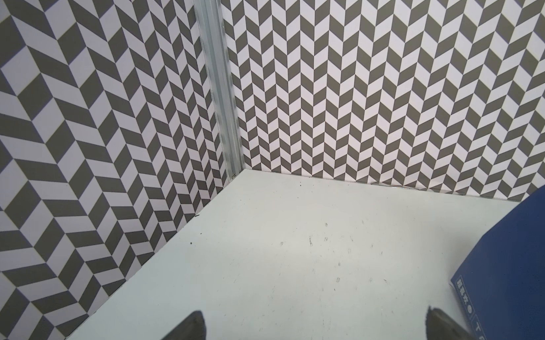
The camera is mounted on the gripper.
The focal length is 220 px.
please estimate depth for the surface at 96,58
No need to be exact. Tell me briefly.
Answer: From where the picture was taken, the surface at 96,58 is about 28 centimeters away.
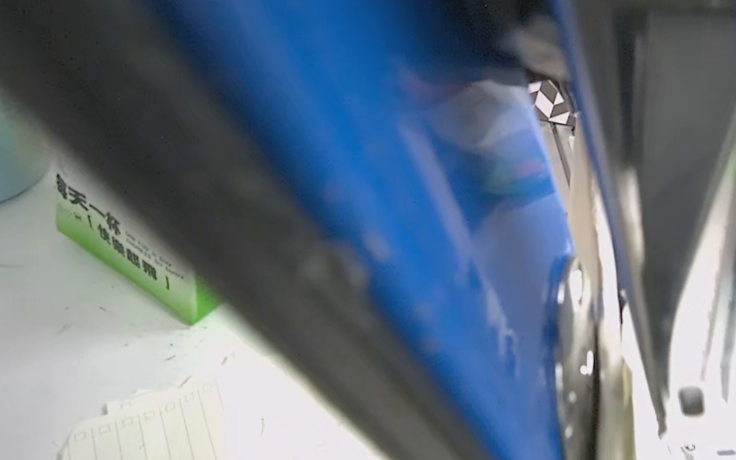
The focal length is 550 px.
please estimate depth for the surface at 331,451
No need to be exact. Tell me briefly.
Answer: From where the picture was taken, the surface at 331,451 is about 39 centimeters away.
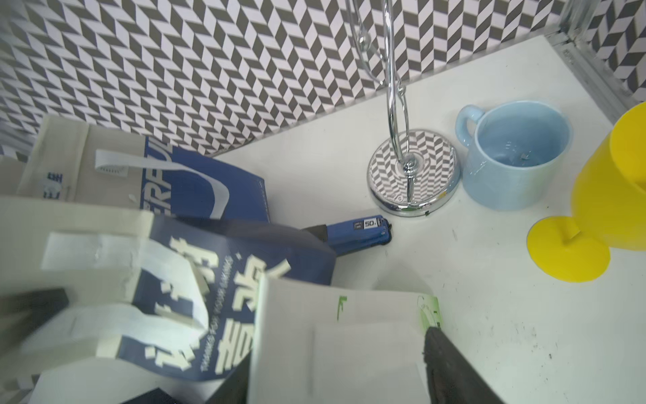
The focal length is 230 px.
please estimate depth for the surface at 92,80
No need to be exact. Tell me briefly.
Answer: From where the picture was taken, the surface at 92,80 is about 44 centimeters away.
